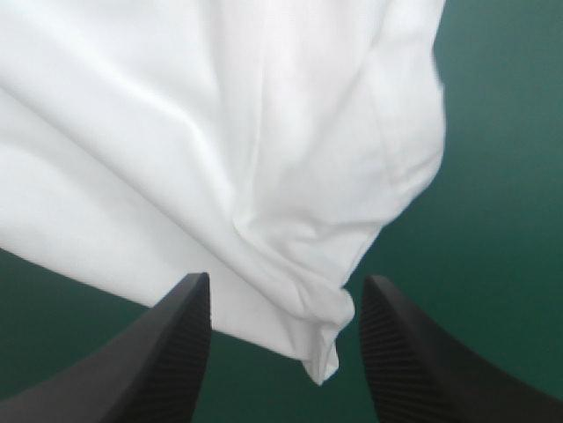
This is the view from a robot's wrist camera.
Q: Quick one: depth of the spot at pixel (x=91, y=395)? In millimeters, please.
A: 65 mm
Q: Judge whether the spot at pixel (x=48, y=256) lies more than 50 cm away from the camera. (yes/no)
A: no
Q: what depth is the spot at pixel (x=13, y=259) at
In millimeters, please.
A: 235 mm
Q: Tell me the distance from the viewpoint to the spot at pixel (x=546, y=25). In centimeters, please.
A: 15.8 cm
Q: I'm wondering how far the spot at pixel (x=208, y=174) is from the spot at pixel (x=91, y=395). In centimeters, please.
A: 13.1 cm
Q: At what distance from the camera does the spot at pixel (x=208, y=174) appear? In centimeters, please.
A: 19.1 cm
